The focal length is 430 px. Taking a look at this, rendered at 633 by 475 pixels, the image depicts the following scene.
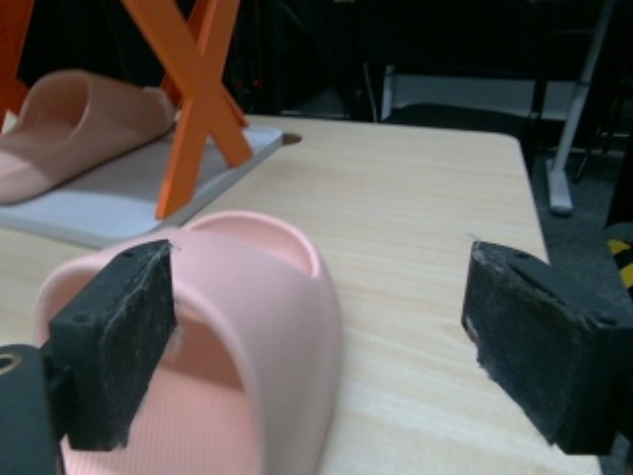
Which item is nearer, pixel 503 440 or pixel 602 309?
pixel 602 309

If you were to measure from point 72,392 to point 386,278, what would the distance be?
0.712 ft

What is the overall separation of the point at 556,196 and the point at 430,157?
151.5 centimetres

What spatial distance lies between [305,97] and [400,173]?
1.959 metres

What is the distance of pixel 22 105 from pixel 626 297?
1465 millimetres

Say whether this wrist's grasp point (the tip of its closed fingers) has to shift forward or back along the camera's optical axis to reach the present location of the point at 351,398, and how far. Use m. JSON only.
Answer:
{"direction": "forward", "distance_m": 0.076}

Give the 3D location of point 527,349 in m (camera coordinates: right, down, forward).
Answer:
(0.037, 0.020, 0.079)

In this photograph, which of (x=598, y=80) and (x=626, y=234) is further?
(x=598, y=80)

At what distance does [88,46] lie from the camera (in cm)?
158.3

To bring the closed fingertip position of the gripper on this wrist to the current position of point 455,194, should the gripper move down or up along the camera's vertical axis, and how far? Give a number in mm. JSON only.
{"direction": "up", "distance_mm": 41}

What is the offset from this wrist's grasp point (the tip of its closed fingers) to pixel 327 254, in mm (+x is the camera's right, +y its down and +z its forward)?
(8, 5, 173)

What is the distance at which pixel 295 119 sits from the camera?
1.825 feet

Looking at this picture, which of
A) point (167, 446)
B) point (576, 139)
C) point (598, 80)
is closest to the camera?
point (167, 446)

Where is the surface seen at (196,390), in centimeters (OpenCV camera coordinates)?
(-5.3, 6.8, 18.8)

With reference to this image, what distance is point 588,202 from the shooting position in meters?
1.764

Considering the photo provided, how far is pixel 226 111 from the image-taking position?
1.143 ft

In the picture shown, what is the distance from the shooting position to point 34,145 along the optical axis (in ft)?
1.193

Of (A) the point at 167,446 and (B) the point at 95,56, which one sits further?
(B) the point at 95,56

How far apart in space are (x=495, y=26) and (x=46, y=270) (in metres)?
0.948

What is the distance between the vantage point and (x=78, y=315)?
63 mm

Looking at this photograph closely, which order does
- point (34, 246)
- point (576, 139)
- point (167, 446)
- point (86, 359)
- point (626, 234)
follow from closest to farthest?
point (86, 359), point (167, 446), point (34, 246), point (626, 234), point (576, 139)

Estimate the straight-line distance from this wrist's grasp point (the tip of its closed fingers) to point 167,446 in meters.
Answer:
0.109

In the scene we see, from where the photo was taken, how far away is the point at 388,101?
203.4cm

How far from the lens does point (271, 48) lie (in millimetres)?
1878

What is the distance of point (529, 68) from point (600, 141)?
1.452 metres

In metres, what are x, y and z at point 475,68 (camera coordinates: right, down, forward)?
(0.357, -0.381, 0.997)

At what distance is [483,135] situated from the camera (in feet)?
1.632
